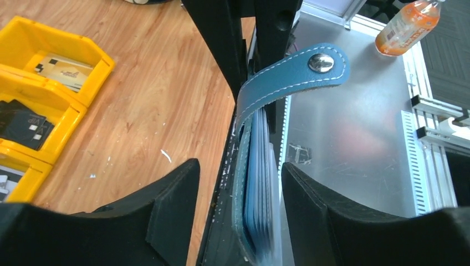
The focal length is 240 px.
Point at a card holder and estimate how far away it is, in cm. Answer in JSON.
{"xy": [313, 69], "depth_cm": 9.0}
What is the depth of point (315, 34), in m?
0.744
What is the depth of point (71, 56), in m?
0.506
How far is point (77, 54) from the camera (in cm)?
49.8
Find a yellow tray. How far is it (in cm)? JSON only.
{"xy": [30, 40], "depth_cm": 48.1}
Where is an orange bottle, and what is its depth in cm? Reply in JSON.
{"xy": [415, 20], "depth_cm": 65.2}
